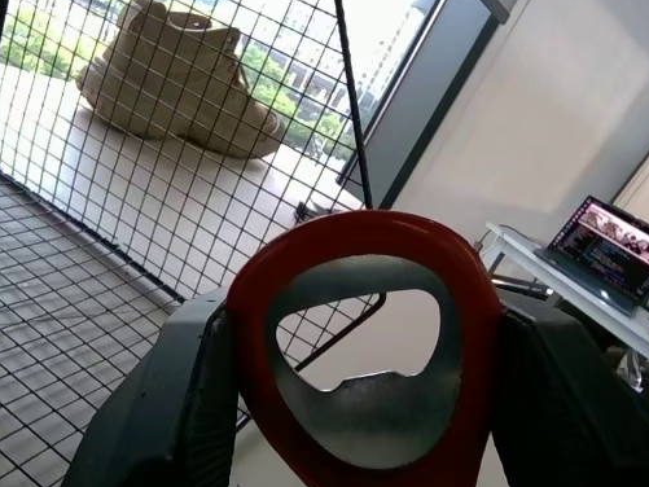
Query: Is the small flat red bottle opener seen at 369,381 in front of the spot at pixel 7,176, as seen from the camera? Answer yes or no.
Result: yes
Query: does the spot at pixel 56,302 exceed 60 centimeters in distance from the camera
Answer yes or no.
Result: no
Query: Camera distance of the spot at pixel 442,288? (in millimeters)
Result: The depth is 81 millimeters.
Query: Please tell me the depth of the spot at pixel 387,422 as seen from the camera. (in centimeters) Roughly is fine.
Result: Somewhere near 9 centimeters.
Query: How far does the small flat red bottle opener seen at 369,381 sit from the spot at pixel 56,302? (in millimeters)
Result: It comes to 190 millimeters.
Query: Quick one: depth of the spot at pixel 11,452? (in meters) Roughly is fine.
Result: I'd estimate 0.16 meters.
